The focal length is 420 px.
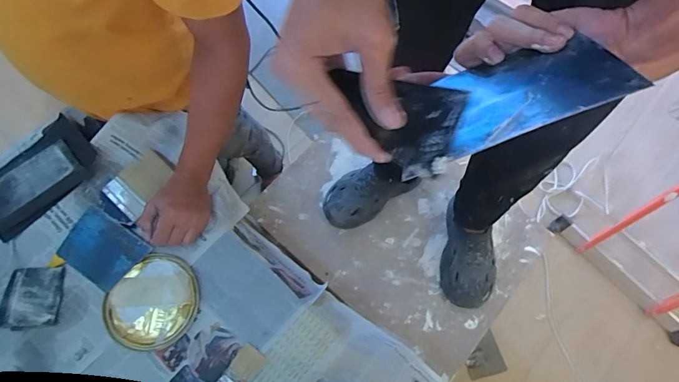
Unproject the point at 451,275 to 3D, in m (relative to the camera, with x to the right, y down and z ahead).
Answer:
(0.244, 0.184, 0.906)

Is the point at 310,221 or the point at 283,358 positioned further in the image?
the point at 310,221

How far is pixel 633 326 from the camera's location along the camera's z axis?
151.2 cm

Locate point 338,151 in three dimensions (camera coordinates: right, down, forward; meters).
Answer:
(-0.002, -0.101, 1.078)

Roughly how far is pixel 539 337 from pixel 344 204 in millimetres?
990

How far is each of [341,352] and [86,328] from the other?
414mm

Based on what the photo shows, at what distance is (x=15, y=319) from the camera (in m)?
0.665

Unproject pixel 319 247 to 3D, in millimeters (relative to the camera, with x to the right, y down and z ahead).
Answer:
(-47, 135, 994)

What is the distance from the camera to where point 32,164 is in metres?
0.766

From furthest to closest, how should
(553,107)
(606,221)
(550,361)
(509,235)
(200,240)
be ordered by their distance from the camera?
(606,221)
(550,361)
(509,235)
(200,240)
(553,107)

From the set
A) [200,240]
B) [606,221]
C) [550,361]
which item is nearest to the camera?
[200,240]

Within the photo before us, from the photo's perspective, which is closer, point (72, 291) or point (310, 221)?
point (72, 291)

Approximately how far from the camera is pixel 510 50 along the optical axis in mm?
312

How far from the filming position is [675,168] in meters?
1.658

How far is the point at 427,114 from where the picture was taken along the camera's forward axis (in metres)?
0.288

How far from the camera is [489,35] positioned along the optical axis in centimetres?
30.6

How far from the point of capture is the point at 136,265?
2.314 feet

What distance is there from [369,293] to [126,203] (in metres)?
0.536

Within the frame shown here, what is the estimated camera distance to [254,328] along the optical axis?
67.6cm

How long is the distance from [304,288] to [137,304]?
277mm

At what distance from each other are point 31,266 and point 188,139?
0.339 metres

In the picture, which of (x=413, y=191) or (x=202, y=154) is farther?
(x=413, y=191)

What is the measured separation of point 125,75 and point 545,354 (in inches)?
59.89
